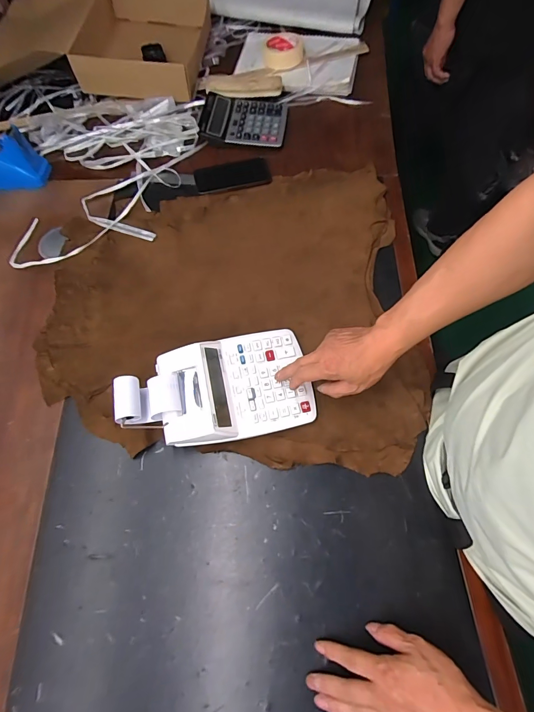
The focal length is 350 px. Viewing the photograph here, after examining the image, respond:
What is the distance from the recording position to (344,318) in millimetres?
614

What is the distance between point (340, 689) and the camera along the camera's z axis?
398mm

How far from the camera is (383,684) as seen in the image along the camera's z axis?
374mm

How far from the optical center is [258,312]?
62.5 centimetres

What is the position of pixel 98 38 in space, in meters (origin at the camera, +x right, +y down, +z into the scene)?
(-0.449, -0.850, 0.944)

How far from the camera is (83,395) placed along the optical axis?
571 mm

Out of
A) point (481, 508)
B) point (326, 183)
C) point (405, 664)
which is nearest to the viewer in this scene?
point (481, 508)

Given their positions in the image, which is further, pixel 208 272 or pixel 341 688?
pixel 208 272

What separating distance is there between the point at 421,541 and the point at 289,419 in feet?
0.783

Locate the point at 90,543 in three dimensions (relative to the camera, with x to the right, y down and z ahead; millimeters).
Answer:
(-245, 260, 490)

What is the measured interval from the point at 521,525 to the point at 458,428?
0.104m

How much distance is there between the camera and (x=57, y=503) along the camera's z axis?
20.09 inches

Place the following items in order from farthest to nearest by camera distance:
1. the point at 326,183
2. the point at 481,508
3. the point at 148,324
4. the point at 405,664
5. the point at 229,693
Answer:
the point at 326,183 > the point at 148,324 > the point at 229,693 > the point at 405,664 > the point at 481,508

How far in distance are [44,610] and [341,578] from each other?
0.393m

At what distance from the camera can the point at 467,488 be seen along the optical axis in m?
0.306

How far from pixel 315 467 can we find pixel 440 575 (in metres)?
0.211

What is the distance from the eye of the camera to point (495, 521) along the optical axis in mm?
273

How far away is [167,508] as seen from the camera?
0.504m

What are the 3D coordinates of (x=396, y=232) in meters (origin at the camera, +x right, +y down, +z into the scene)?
(0.254, -0.243, 0.692)

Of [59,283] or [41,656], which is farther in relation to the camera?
[59,283]

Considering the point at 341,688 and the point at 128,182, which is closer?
the point at 341,688

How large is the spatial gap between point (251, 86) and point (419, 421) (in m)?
0.865

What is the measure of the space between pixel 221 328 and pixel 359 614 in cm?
45.5
